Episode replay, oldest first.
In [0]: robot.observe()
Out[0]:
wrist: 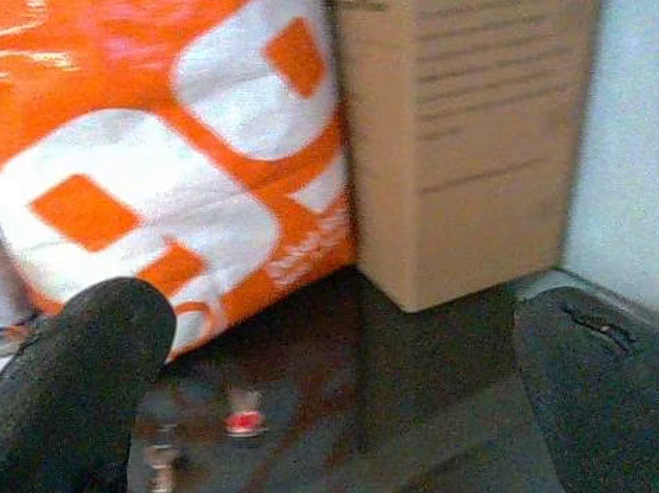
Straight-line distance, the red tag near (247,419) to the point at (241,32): 0.277 metres.
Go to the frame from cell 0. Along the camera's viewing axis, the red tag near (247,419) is 0.412 metres out.
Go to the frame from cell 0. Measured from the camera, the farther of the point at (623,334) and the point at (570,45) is the point at (570,45).
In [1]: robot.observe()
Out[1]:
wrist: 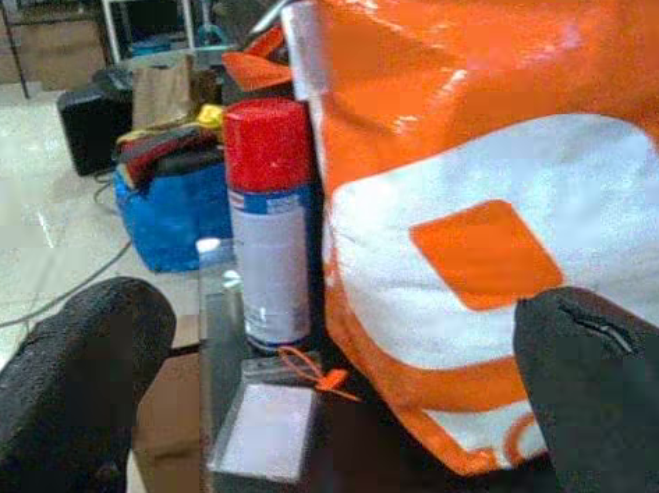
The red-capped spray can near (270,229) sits 0.394 metres from the camera.
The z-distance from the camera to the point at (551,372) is 0.090 metres.
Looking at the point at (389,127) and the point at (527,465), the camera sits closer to the point at (389,127).
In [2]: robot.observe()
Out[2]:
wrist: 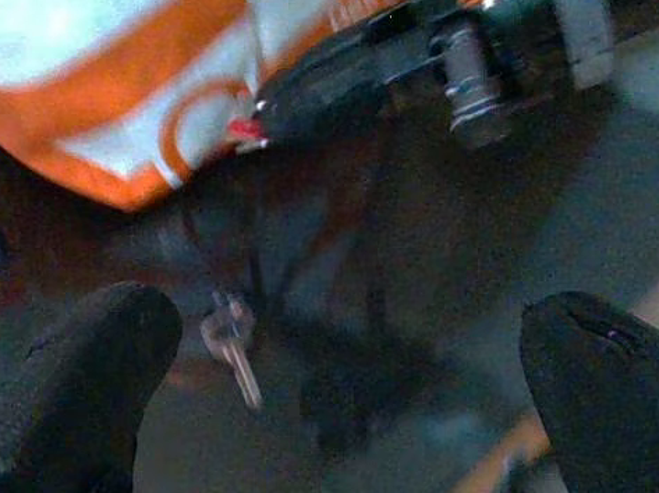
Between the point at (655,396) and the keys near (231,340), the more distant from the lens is the keys near (231,340).
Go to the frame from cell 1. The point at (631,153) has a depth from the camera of 0.262 metres.
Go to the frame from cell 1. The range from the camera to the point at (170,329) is 0.101 metres.
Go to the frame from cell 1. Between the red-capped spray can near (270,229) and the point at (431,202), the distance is 0.150 metres.
